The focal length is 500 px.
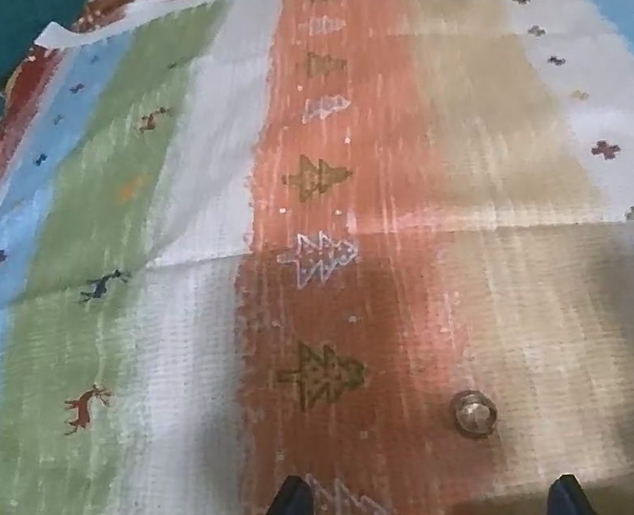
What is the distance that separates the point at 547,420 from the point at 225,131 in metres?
0.289

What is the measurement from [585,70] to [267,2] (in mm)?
324

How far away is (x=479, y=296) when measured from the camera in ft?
0.788

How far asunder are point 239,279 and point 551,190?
189 millimetres

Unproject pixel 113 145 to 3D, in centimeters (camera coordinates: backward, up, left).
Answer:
(-38.7, 10.0, 17.3)

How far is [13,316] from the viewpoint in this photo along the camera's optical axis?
306 mm

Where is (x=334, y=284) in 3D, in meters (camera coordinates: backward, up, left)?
(-0.259, -0.014, -0.009)

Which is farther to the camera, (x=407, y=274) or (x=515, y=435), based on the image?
(x=407, y=274)

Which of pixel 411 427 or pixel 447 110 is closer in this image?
pixel 411 427

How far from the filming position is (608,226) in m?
0.251

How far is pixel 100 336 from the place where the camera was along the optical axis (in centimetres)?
27.3

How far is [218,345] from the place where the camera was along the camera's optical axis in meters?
0.249

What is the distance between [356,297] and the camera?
0.252 metres

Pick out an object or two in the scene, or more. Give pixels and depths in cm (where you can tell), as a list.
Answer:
- small ring (473, 412)
- striped cloth (469, 173): 29.1 cm

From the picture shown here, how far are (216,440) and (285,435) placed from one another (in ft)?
0.114

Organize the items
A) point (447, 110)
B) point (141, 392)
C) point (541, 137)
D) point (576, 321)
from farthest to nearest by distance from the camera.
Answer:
point (447, 110), point (541, 137), point (141, 392), point (576, 321)

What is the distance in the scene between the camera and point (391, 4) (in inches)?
17.25

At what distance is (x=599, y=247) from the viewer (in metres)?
0.244
